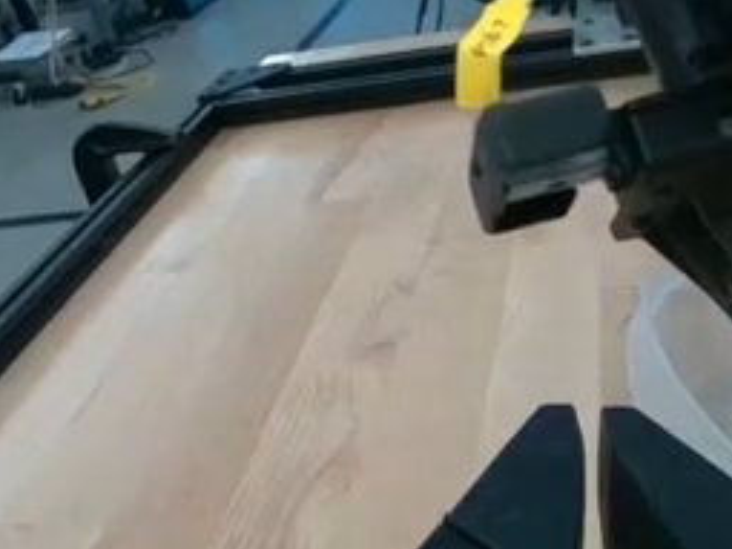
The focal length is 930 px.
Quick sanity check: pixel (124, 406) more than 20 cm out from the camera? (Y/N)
Y
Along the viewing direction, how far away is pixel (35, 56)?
Looking through the camera, pixel (35, 56) is about 378.2 cm away.
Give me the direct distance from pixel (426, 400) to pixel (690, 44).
Going straight from pixel (426, 400) to pixel (690, 44) covers 19.4 cm.
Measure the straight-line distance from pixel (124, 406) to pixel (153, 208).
Pixel (124, 406) and pixel (153, 208) are 23.2 cm apart.
